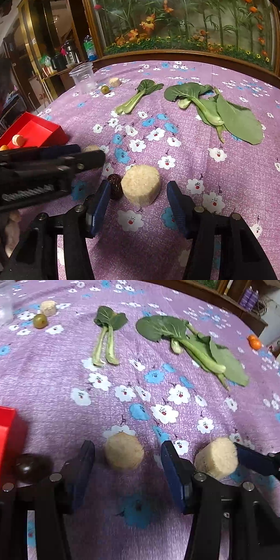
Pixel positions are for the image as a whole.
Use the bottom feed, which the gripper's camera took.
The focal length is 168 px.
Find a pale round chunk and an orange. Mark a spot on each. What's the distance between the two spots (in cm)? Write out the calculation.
Pale round chunk: at (124, 451), depth ≈ 11.7 cm
Orange: at (254, 342), depth ≈ 35.5 cm
Difference across the image ≈ 41.3 cm
Depth difference = 35.5 − 11.7 = 23.8 cm
Distance = √(difference across the image² + depth difference²) = √(41.3² + 23.8²) = 47.7 cm
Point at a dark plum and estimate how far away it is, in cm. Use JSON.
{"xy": [29, 463], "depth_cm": 9.2}
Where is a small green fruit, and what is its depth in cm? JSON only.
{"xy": [40, 320], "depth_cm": 20.2}
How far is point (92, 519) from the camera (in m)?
0.096
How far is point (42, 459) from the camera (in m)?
0.103
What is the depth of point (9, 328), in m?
0.200
